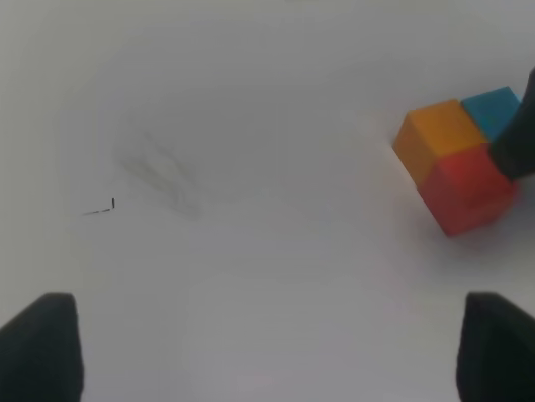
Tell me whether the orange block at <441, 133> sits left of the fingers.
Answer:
no
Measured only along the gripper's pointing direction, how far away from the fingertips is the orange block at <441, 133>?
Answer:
About 26.1 cm, forward only.
